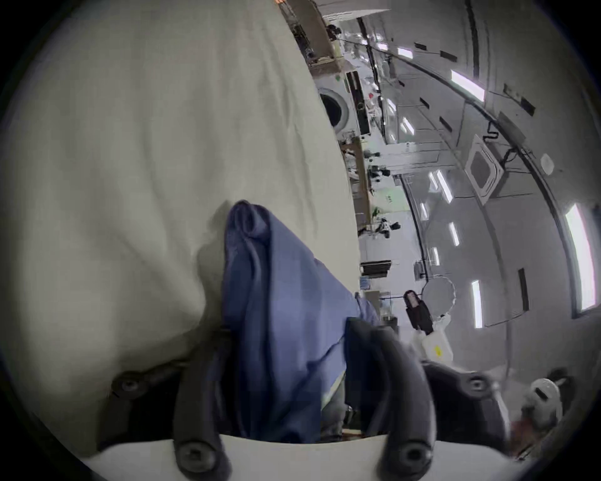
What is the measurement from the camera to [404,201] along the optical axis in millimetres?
4885

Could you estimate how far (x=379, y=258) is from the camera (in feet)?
16.30

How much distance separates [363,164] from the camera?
1534 millimetres

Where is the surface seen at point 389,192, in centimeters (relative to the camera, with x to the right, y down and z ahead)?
(287.9, -157.2, 518.7)

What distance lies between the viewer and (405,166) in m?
5.93

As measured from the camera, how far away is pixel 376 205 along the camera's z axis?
5075mm

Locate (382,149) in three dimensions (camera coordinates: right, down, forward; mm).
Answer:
(3185, -3567, 5874)

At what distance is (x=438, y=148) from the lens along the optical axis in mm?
4986

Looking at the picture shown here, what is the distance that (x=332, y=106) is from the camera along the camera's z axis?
1079 mm

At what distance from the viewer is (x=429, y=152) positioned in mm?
5207

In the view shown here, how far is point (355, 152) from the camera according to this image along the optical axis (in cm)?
144.6
